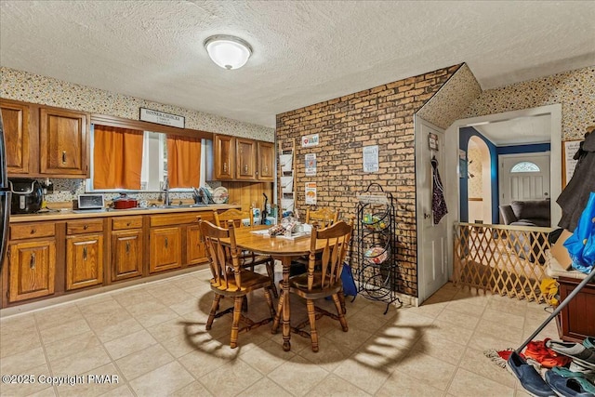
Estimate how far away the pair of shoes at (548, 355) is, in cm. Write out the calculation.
Edges: (528, 343), (568, 366)
Actual span ≈ 31.6 cm
Span in pixels = √((568 - 528)² + (366 - 343)²) = 46 px
Focal length ≈ 280 px
Depth = focal length × actual span / span in pixels = 280 × 31.6 / 46 = 192.3 cm
